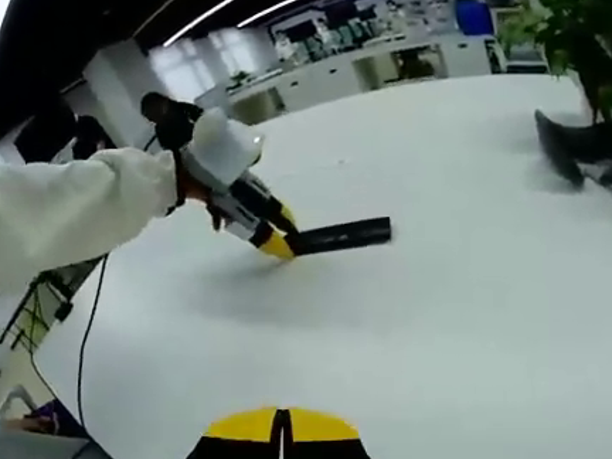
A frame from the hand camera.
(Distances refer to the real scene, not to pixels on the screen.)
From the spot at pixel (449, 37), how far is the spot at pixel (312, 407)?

Straight line: 261.4 cm.

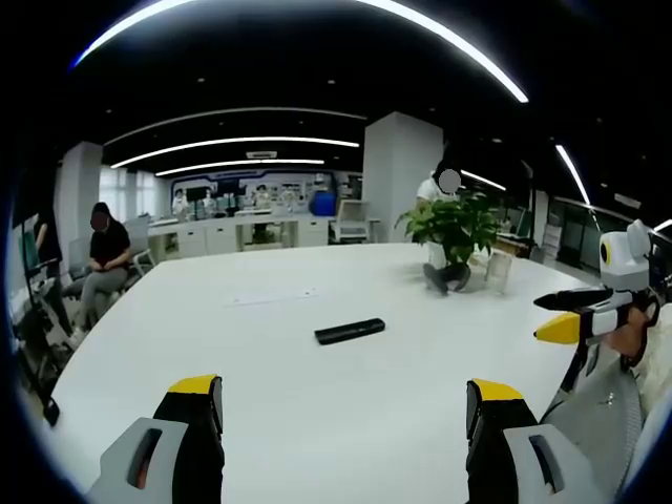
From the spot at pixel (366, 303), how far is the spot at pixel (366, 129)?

Straight line: 354.1 cm.

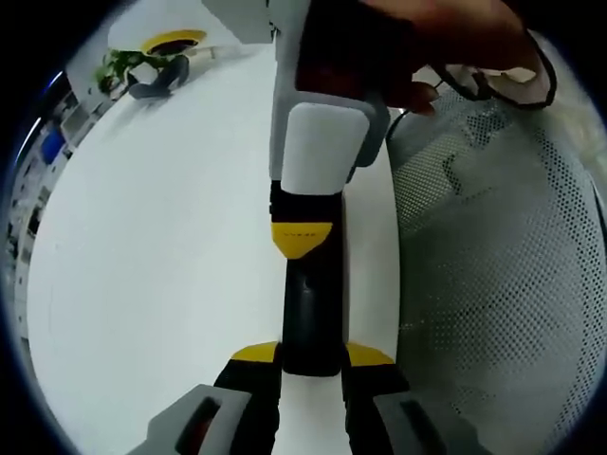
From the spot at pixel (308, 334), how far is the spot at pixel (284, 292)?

Straight line: 3.5 cm.

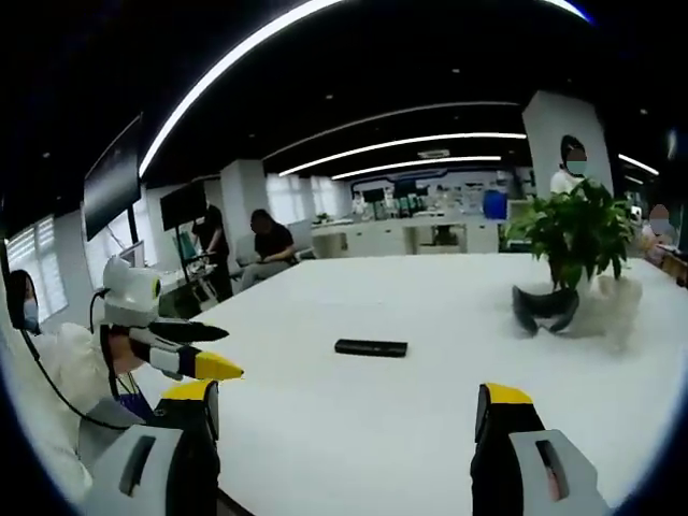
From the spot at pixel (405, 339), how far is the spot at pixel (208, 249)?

Straight line: 242.2 cm.

